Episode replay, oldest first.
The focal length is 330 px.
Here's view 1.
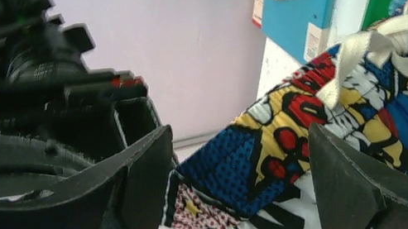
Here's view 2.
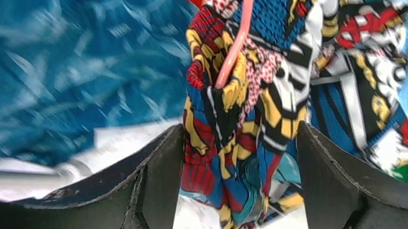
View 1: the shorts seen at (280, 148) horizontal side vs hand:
right
